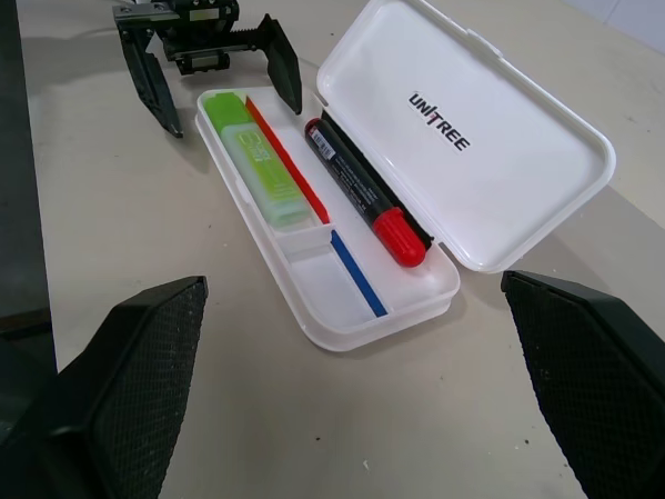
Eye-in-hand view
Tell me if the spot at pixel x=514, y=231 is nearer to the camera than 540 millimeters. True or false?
True

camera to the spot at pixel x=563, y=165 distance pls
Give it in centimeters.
Approximately 21.6 centimeters

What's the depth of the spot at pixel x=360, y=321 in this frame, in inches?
Approximately 8.8 inches

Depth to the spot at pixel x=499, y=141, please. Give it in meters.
Approximately 0.237 meters

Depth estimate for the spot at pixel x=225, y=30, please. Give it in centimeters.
Approximately 30.9 centimeters

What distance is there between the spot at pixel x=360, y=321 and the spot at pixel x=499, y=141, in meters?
Approximately 0.122 meters

